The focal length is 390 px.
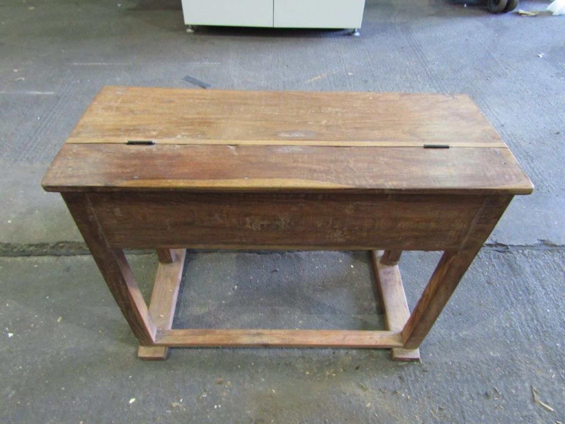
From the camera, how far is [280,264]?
147cm

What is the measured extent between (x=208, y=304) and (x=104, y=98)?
0.73 meters

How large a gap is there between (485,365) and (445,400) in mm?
191

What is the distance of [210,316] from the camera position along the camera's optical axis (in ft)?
4.31

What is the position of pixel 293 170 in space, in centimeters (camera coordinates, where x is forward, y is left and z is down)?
(78, -2, -8)

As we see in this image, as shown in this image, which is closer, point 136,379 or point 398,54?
point 136,379

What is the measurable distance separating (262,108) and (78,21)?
2819 mm

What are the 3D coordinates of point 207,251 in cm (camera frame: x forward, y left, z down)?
(150, 29, 15)

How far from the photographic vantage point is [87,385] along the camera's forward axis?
1139 mm

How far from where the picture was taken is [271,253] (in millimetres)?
1507

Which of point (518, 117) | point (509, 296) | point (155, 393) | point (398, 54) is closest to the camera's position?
point (155, 393)

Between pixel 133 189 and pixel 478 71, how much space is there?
2.58 metres

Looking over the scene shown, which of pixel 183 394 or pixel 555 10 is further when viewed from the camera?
pixel 555 10

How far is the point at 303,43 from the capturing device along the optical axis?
2.82 m

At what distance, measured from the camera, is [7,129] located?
202 cm

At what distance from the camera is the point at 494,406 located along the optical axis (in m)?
1.13

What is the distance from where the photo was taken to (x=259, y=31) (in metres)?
2.95

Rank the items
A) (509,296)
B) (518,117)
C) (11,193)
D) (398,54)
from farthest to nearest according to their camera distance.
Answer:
(398,54) → (518,117) → (11,193) → (509,296)

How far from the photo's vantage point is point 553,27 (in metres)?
3.08

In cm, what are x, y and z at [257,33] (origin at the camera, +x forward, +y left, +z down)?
(293, 19, -135)

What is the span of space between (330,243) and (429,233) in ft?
0.71

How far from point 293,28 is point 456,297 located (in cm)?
241

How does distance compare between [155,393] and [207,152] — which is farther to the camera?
[155,393]
